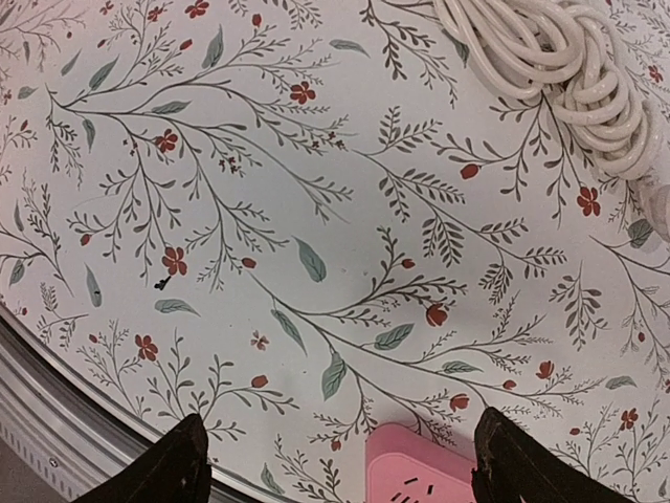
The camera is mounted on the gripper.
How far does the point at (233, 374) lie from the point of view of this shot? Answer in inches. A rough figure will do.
roughly 8 in
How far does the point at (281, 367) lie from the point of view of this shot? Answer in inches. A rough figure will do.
roughly 8 in
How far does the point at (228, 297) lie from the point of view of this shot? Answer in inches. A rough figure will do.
roughly 8 in
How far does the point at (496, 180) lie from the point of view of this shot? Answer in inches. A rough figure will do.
roughly 7 in
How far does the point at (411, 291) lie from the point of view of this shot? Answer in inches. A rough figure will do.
roughly 7 in
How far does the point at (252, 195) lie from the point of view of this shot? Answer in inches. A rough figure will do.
roughly 8 in
